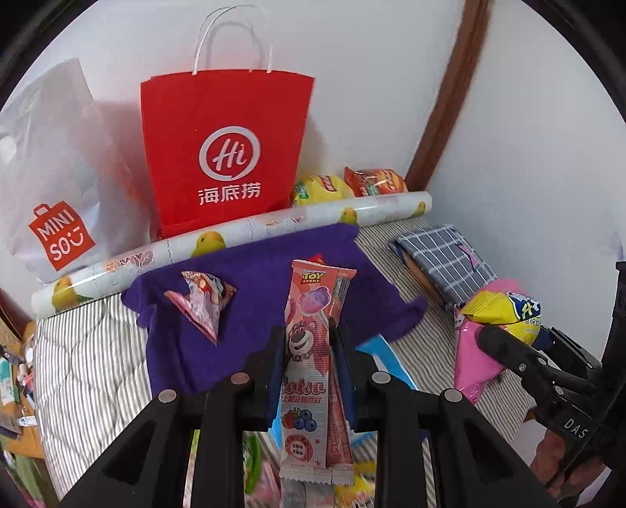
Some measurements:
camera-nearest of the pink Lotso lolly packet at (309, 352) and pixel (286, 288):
The pink Lotso lolly packet at (309, 352)
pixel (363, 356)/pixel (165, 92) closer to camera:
Pixel (363, 356)
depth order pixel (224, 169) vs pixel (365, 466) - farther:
Pixel (224, 169)
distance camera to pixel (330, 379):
4.0 in
